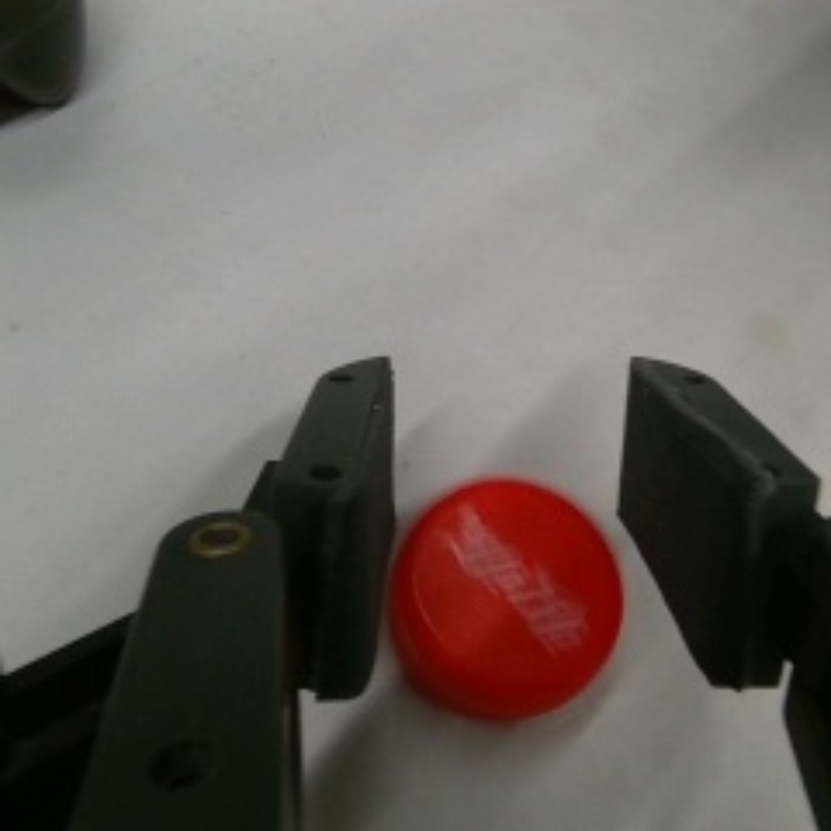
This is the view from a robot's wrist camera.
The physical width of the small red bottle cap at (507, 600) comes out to 2.6 cm.
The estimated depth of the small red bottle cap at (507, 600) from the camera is 8.2 cm.
